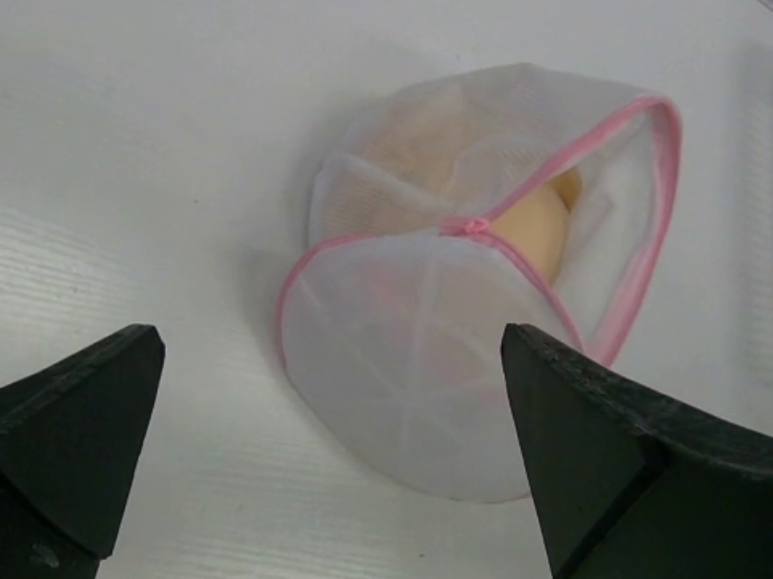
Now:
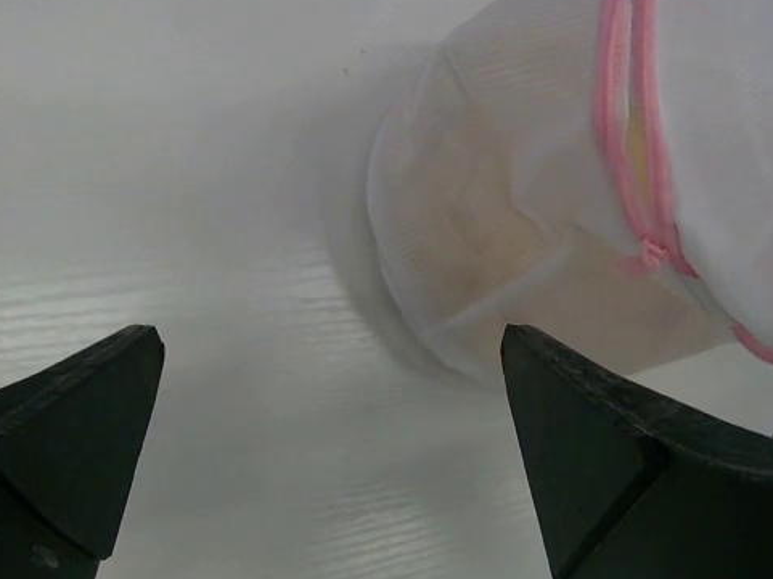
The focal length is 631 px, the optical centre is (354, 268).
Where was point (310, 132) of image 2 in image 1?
[426, 83]
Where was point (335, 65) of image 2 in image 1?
[455, 49]
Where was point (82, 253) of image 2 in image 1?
[259, 86]
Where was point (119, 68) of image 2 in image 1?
out of view
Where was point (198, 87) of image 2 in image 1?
[366, 21]
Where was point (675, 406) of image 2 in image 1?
on the gripper
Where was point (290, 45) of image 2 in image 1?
[431, 24]
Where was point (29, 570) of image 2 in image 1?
on the gripper
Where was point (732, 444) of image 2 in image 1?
on the gripper
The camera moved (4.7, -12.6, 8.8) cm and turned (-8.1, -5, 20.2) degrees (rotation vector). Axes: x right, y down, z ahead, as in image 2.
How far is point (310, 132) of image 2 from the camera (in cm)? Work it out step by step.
Match in image 1: (426, 83)
Lens distortion: small
Without the rotation = (426, 83) rotated by (8.1, 5, -20.2) degrees = (397, -44)
Parallax in y = -44 − 132 = -176 px
Pixels from centre = -44 − 268 = -312 px
Depth = (focal length × move down − pixels from centre × move ahead) / parallax = (631 × (-12.6) − (-312) × 8.8) / (-176) = (-7950.6 − (-2745.6)) / (-176) = -5205 / (-176) = 29.6 cm
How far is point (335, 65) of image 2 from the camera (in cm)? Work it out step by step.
Match in image 1: (455, 49)
Lens distortion: small
Without the rotation = (455, 49) rotated by (8.1, 5, -20.2) degrees = (414, -93)
Parallax in y = -93 − 65 = -158 px
Pixels from centre = -93 − 268 = -361 px
Depth = (focal length × move down − pixels from centre × move ahead) / parallax = (631 × (-12.6) − (-361) × 8.8) / (-158) = (-7950.6 − (-3176.8)) / (-158) = -4773.8 / (-158) = 30.2 cm
